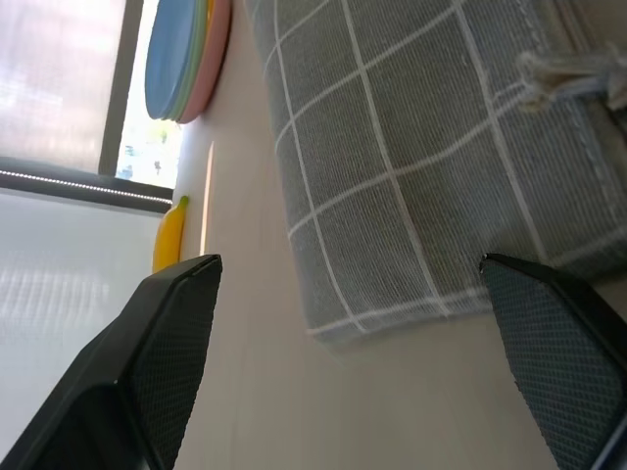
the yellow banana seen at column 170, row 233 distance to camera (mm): 500
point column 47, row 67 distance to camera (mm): 723
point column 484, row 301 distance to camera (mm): 103
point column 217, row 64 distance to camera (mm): 438
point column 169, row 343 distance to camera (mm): 67
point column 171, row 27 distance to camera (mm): 497
